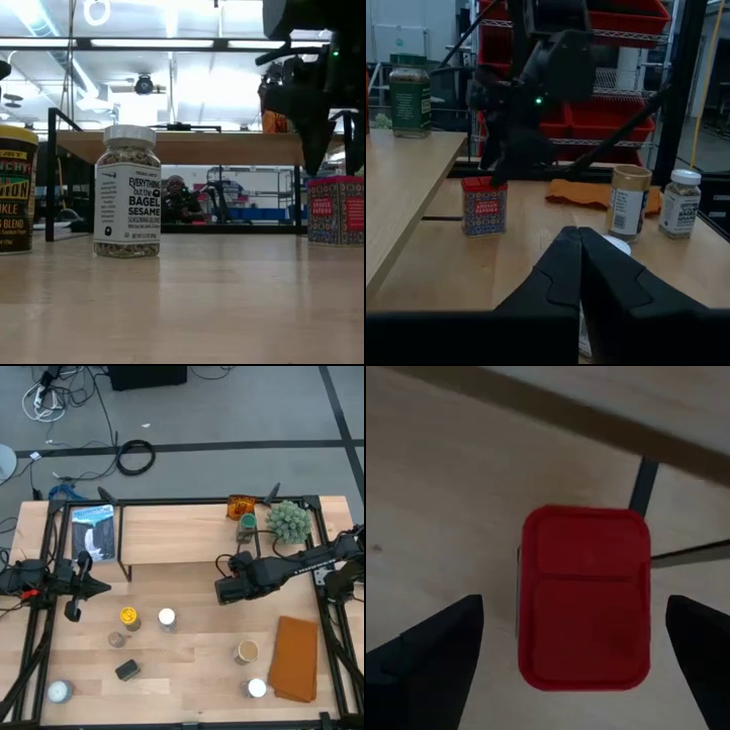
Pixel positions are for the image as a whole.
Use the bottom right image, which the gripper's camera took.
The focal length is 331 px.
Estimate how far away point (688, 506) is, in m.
0.210
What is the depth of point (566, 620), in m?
0.113
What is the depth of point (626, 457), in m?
0.209
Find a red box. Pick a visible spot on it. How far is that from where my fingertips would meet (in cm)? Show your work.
Where the fingertips would meet: at (577, 605), depth: about 10.9 cm
Red box: at (587, 595), depth: about 11.5 cm
Forward = object depth - fingertip depth = 11.5 - 10.9 = 0.6 cm
Right of the fingertips: about 0.4 cm
Down from the fingertips: about -0.3 cm
Straight-line distance = sqrt(forward^2 + right^2 + down^2) = sqrt(0.6^2 + 0.4^2 + (-0.3)^2) = 0.8 cm
